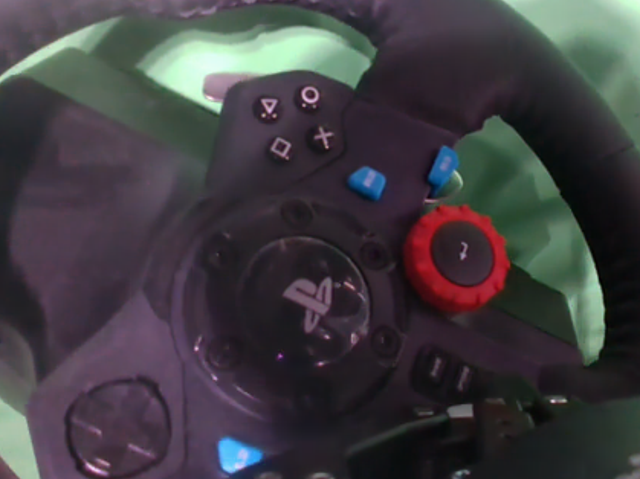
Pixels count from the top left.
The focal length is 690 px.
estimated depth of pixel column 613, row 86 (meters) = 0.332
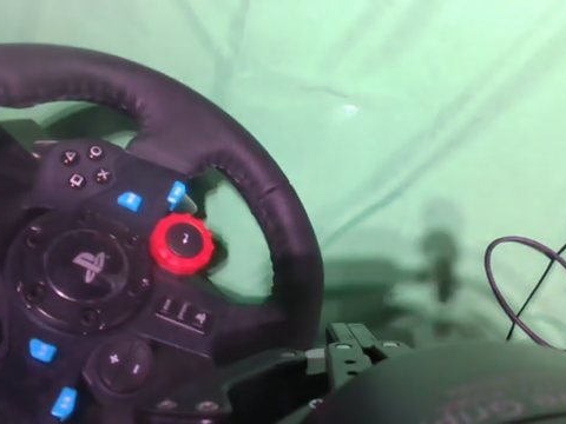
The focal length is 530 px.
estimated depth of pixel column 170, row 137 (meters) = 0.322
